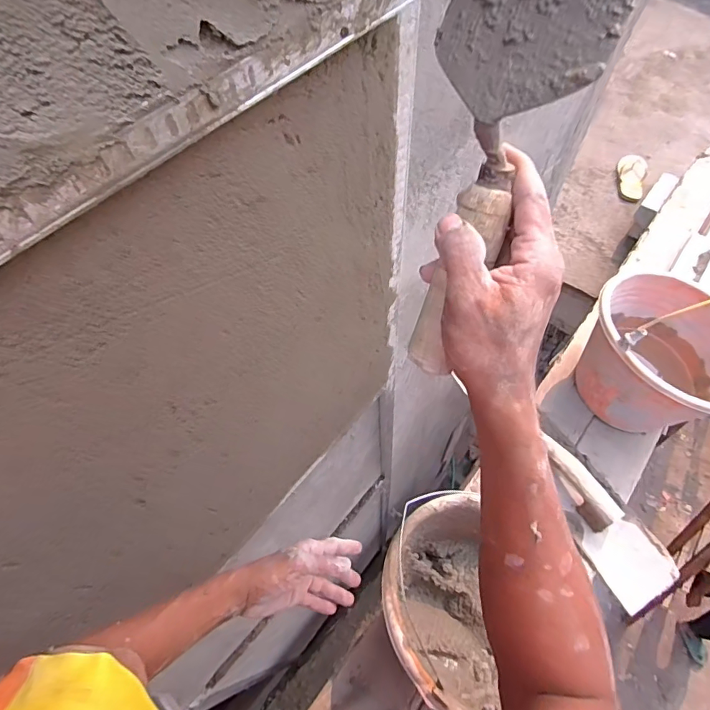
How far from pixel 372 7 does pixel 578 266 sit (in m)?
1.374

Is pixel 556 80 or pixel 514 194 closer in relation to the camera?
pixel 556 80

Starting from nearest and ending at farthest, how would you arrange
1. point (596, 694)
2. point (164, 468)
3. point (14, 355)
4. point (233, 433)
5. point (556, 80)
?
point (556, 80)
point (596, 694)
point (14, 355)
point (164, 468)
point (233, 433)

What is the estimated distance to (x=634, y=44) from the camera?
79.69 inches

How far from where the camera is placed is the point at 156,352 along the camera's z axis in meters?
0.400

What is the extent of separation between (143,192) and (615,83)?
2.301 meters

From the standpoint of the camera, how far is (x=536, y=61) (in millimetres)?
204

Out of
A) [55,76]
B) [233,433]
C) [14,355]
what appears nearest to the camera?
[55,76]

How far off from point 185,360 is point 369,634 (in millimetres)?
476

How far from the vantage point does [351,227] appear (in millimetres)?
526

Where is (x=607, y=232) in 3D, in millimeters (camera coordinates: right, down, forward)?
(893, -434, 1570)

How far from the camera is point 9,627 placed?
463mm

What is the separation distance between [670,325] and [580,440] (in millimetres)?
291

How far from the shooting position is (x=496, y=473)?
286 millimetres

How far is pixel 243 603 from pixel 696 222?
1.439m

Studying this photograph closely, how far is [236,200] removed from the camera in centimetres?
37.4

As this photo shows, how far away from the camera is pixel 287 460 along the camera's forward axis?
79.8 centimetres

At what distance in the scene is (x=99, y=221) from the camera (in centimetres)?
29.5

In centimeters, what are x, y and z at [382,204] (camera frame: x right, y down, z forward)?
(3.3, -18.2, 55.1)

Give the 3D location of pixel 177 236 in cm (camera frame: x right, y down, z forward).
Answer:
(-13.1, -8.8, 34.7)

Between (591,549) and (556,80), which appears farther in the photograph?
(591,549)

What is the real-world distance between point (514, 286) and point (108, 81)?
0.233 meters
